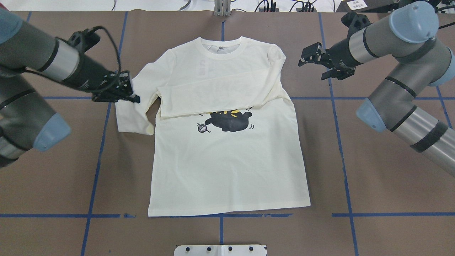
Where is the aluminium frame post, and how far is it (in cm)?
(222, 8), 99.2 cm
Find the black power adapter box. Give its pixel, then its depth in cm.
(362, 6), 110.9 cm
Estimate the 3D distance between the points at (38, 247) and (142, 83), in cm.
59.2
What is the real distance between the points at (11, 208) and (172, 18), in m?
0.862
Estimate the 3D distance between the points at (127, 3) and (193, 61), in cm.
54.7
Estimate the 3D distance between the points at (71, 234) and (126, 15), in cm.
83.1
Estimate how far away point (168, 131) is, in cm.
85.0
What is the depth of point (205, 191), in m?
0.780
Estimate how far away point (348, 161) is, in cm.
82.2
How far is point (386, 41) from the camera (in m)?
0.501
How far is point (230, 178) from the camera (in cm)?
79.3
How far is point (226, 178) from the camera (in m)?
0.796
